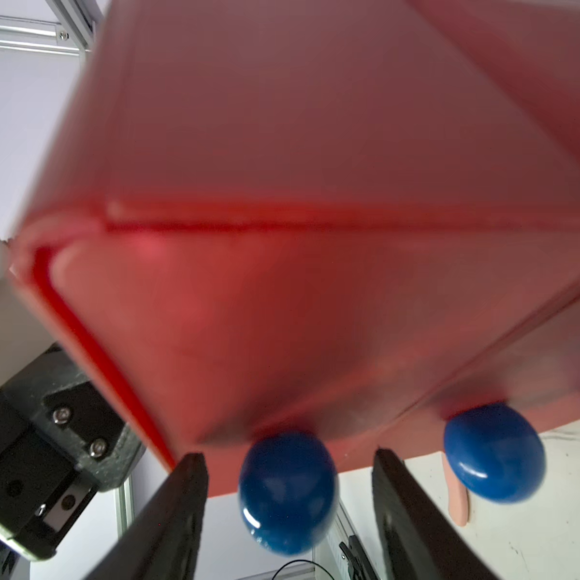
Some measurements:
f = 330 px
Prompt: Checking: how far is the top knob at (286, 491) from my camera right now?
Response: 0.088 metres.

